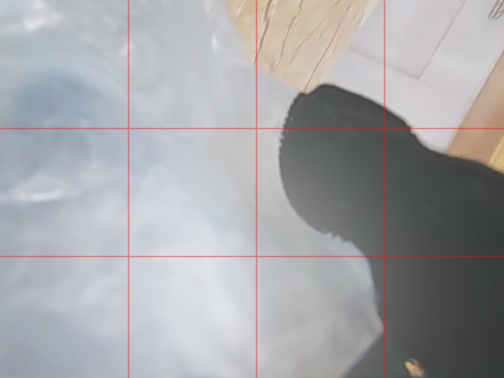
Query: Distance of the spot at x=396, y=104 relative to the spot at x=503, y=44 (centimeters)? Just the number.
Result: 10.7
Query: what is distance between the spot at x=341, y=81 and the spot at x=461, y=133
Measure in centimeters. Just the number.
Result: 11.4
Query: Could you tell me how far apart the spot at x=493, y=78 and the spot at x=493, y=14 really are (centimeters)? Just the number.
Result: 6.4
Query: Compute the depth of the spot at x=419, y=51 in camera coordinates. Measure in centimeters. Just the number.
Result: 45.1
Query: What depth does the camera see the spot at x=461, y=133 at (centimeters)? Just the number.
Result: 42.4
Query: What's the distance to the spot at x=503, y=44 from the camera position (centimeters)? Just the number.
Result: 43.9
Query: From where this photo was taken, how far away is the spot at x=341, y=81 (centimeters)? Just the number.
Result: 45.5
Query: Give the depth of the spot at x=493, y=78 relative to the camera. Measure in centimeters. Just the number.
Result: 43.2
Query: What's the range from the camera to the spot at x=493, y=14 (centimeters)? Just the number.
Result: 44.9
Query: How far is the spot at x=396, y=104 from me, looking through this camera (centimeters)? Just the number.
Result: 44.1
